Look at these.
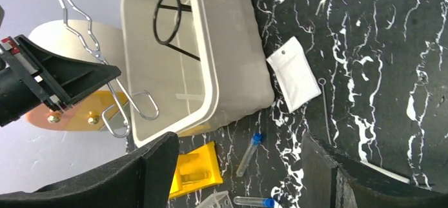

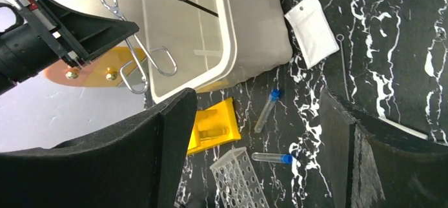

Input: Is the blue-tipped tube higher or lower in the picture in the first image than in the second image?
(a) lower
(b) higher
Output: a
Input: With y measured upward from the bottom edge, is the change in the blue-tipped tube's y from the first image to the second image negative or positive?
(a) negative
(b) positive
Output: b
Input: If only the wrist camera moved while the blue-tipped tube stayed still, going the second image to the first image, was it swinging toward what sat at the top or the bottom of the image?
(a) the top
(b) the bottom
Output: a
